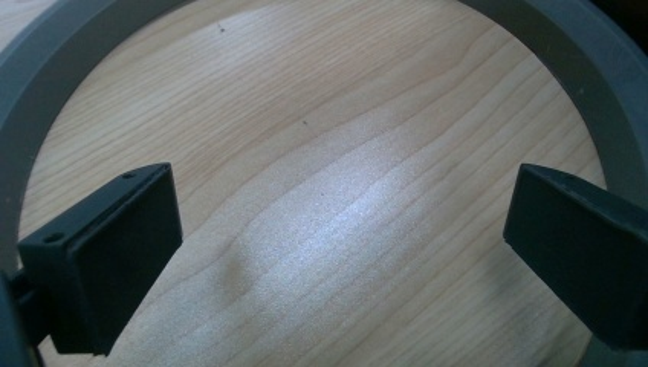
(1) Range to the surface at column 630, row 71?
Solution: 12.2 centimetres.
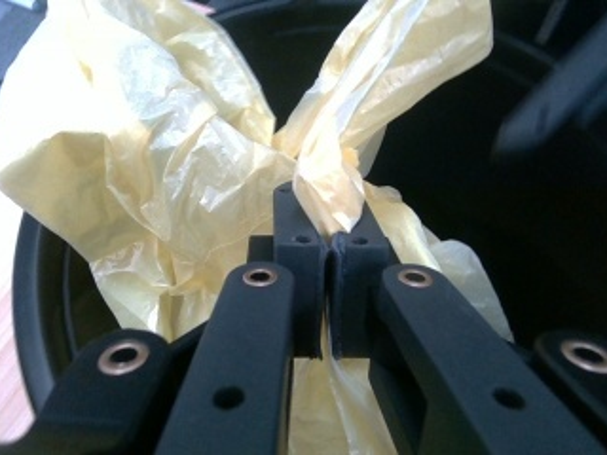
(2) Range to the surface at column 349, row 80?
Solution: 11.3 centimetres.
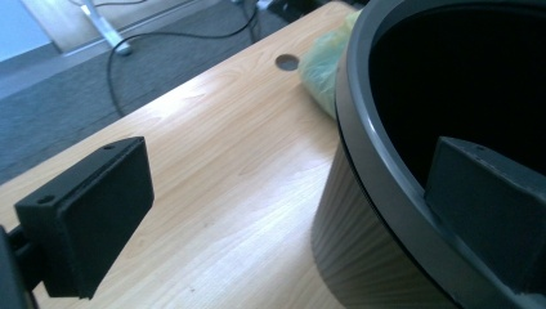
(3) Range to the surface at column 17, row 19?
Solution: 125.7 centimetres.
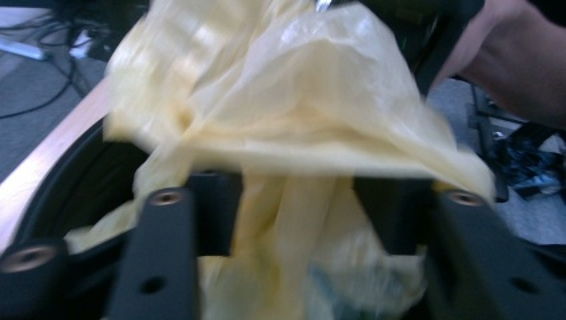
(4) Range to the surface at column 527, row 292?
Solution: 5.0 centimetres.
